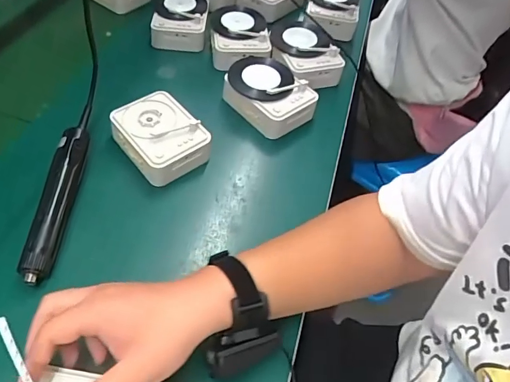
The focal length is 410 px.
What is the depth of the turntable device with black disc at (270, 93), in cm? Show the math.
Edge pixels: (234, 63), (303, 124)
Physical size ≈ 14.4 cm
Size in pixels = √((303 − 234)² + (124 − 63)²) = 92 px
Distance from the camera = focal length × physical size ÷ size in pixels = 410 × 14.4 ÷ 92 = 64.2 cm
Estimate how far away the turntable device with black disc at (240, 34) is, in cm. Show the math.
Edge pixels: (226, 6), (226, 71)
Physical size ≈ 11.6 cm
Size in pixels = 71 − 6 = 65 px
Distance from the camera = focal length × physical size ÷ size in pixels = 410 × 11.6 ÷ 65 = 73.2 cm
